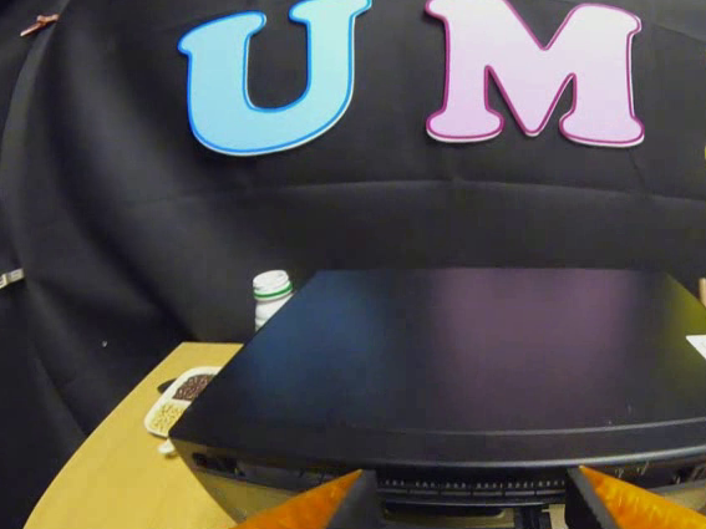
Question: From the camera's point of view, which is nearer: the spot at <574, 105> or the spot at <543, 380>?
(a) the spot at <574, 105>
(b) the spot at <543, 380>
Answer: (b)

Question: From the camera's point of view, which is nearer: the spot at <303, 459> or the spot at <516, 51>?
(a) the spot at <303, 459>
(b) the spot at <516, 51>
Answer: (a)

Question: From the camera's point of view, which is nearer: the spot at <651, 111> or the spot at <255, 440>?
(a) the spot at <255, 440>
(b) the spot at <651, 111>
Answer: (a)

